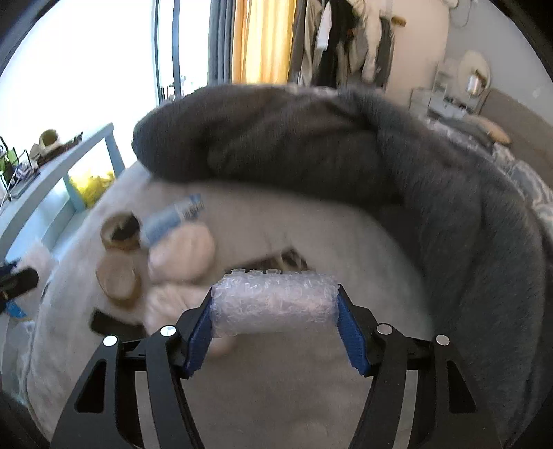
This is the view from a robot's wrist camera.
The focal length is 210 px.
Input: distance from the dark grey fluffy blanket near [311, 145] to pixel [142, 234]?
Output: About 0.210 m, straight-line.
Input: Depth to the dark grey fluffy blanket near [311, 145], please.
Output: Its depth is about 0.242 m.
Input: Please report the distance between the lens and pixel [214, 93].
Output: Maybe 0.228 m.
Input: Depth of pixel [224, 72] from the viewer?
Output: The depth is 1.360 m.
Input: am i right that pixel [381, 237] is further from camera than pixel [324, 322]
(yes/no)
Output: yes
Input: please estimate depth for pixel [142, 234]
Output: The camera is 0.166 m from pixel [142, 234].
